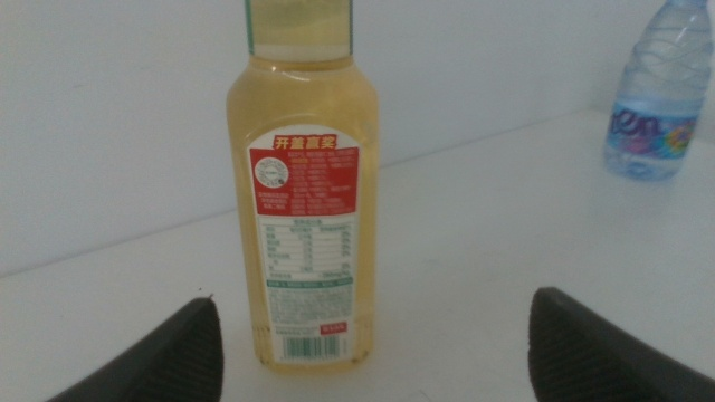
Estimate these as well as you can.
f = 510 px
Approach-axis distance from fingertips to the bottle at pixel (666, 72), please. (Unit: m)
0.300 m ahead.
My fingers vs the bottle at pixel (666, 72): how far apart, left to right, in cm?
23.4 cm right, roughly.
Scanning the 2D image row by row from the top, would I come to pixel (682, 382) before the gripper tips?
No.
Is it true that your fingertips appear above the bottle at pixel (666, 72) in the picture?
No.
